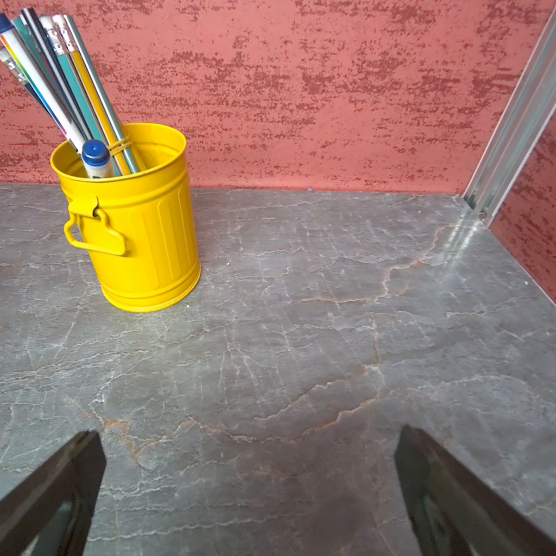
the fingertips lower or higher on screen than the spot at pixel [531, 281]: Lower.
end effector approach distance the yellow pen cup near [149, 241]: 147 millimetres.
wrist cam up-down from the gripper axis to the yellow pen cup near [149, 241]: Up: 6 millimetres.
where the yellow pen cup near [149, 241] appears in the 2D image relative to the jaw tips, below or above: Above.
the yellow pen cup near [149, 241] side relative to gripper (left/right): Left.
